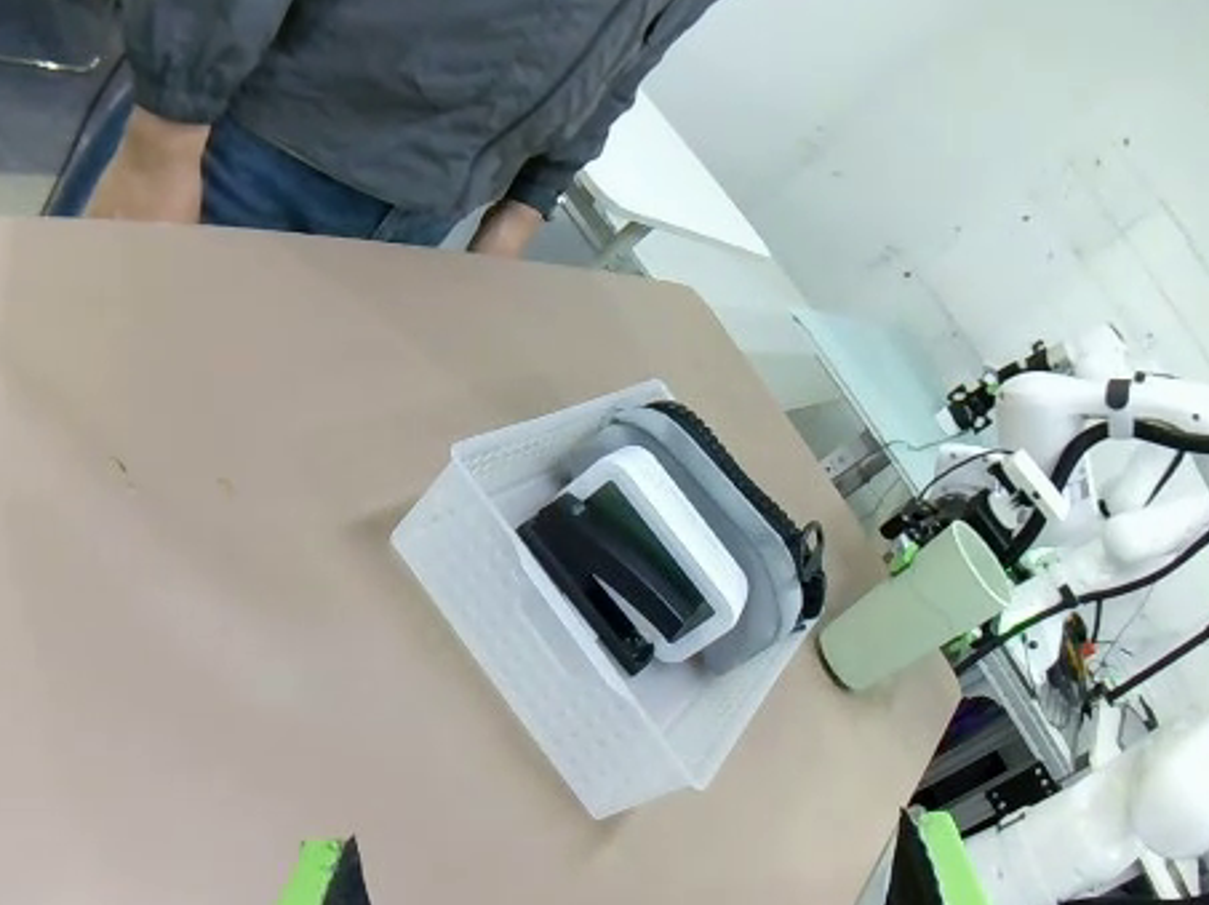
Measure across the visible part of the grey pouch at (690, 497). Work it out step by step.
Physical size: about 18.3 cm
Edges: (628, 410), (788, 634)
Size in pixels = sqrt((788 - 628)^2 + (634 - 410)^2) = 275 px
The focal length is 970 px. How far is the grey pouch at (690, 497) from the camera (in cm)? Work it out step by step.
Depth = focal length * physical size / size in pixels = 970 * 18.3 / 275 = 64.5 cm
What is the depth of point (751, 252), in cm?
153.0
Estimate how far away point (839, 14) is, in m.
2.893
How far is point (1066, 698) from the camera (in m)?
2.034
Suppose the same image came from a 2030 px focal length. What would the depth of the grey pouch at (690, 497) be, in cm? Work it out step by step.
Depth = focal length * physical size / size in pixels = 2030 * 18.3 / 275 = 135.1 cm
